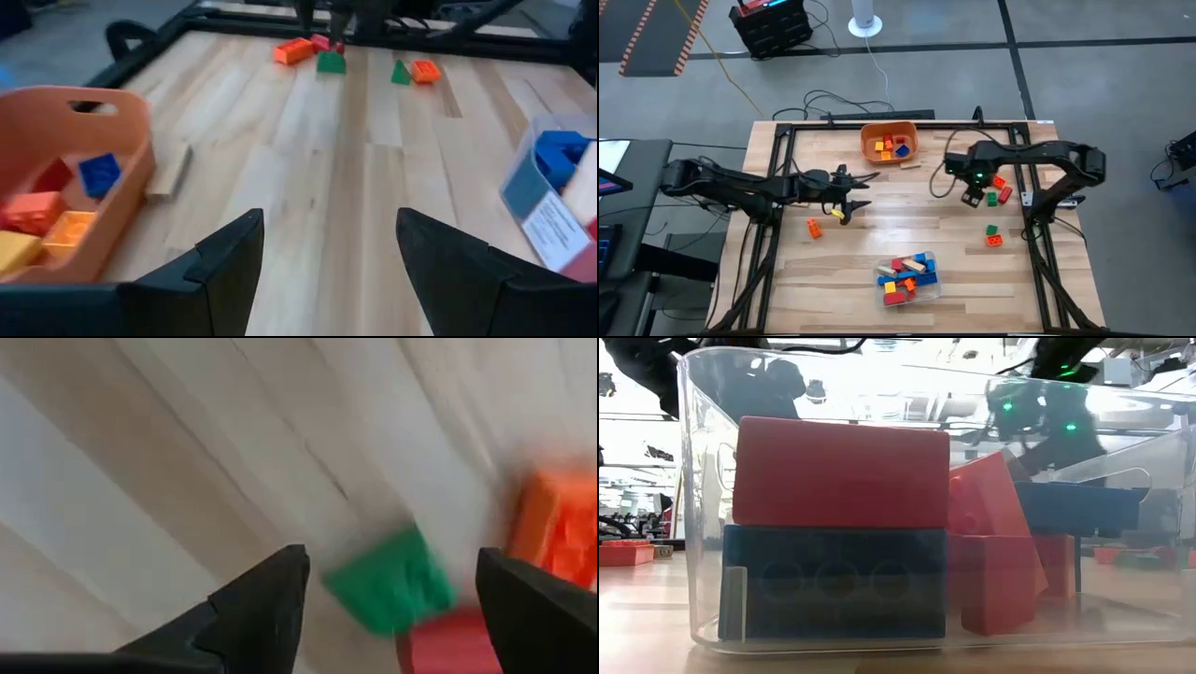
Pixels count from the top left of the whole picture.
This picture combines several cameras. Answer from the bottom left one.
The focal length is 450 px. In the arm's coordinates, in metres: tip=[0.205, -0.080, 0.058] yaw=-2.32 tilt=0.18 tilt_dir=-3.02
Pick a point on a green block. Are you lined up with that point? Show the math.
Green block: pixel (388, 581)
Spot straight below the gripper: (358, 459)
Error right in the image ≈ 0.012 m
Error up in the image ≈ -0.051 m
Image right, in the arm's axes = (cos(yaw), sin(yaw)) = (cos(-2.32), sin(-2.32)) = (-0.681, -0.732)
Image up, in the arm's axes = (-sin(yaw), cos(yaw)) = (0.732, -0.681)
Move = error right × image right + error up × image up = 0.012 × (-0.681, -0.732) + (-0.051) × (0.732, -0.681) = (-0.046, 0.026) m
New position = tip + move = (0.205, -0.080) + (-0.046, 0.026) = (0.159, -0.054) m
Length of the move = √((-0.046)² + 0.026²) = 0.053 m
Lined up (within 0.02 m)? 0.053 ≥ 0.02, so no
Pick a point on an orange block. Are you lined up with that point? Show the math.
Orange block: pixel (571, 520)
Spot straight below the gripper: (358, 459)
Error right in the image ≈ 0.080 m
Error up in the image ≈ -0.021 m
Image right, in the arm's axes = (cos(yaw), sin(yaw)) = (cos(-2.32), sin(-2.32)) = (-0.681, -0.732)
Image up, in the arm's axes = (-sin(yaw), cos(yaw)) = (0.732, -0.681)
Move = error right × image right + error up × image up = 0.080 × (-0.681, -0.732) + (-0.021) × (0.732, -0.681) = (-0.070, -0.044) m
New position = tip + move = (0.205, -0.080) + (-0.070, -0.044) = (0.135, -0.124) m
Length of the move = √((-0.070)² + (-0.044)²) = 0.083 m
Lined up (within 0.02 m)? 0.083 ≥ 0.02, so no
